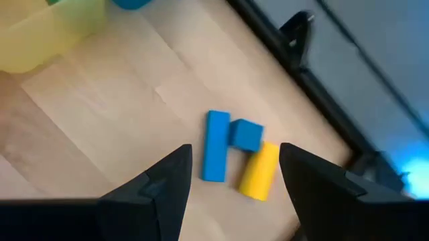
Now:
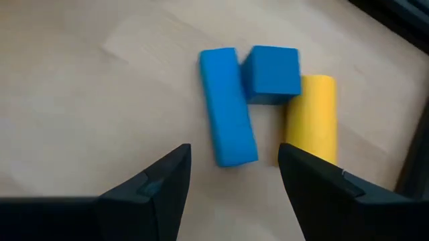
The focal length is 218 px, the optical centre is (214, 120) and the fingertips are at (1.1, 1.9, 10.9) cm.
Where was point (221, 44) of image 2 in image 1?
[223, 107]
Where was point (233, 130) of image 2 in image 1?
[215, 161]
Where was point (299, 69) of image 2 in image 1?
[261, 138]
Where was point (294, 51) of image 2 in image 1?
[261, 128]
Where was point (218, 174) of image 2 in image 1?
[199, 184]
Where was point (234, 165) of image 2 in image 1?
[211, 181]
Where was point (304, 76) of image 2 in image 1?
[263, 142]
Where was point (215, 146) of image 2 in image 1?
[203, 167]
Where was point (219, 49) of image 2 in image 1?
[221, 112]
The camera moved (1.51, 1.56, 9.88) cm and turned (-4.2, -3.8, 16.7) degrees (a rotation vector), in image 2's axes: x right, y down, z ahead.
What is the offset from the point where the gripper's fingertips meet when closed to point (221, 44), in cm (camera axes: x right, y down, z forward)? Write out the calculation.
Same point in image 1: (223, 107)
Lens distortion: small
Without the rotation = (223, 107) rotated by (4.2, 3.8, -16.7) degrees = (231, 87)
Parallax in y = 87 - 44 = 43 px
Pixels from centre = 87 - 120 = -33 px
Depth = (focal length * move down - pixels from centre * move ahead) / parallax = (218 * 1.56 - (-33) * 9.88) / 43 = (340.08 - (-326.04)) / 43 = 666.12 / 43 = 15.5 cm
Right of the camera = (x - centre x) * depth / focal length = (221 - 214) * 15.5 / 218 = 0.5 cm
Down from the camera = (y - centre y) * depth / focal length = (44 - 120) * 15.5 / 218 = -5.4 cm
From the fingertips = (right, down, depth) - fingertips = (0.5, -5.4, 15.5) - (1.1, 1.9, 10.9) = (-0.6, -7.3, 4.6) cm
Between the fingers? no
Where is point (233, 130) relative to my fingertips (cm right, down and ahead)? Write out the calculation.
Same point in image 1: (215, 161)
Lens distortion: small, but the parallax is too slight for a reliable depth
Depth ≈ 13.5 cm
Right of the camera = (x - centre x) * depth / focal length = (233 - 214) * 13.5 / 218 = 1.2 cm
Down from the camera = (y - centre y) * depth / focal length = (130 - 120) * 13.5 / 218 = 0.6 cm
From the fingertips = (right, down, depth) - fingertips = (1.2, 0.6, 13.5) - (1.1, 1.9, 10.9) = (0.1, -1.3, 2.6) cm
Between the fingers? no
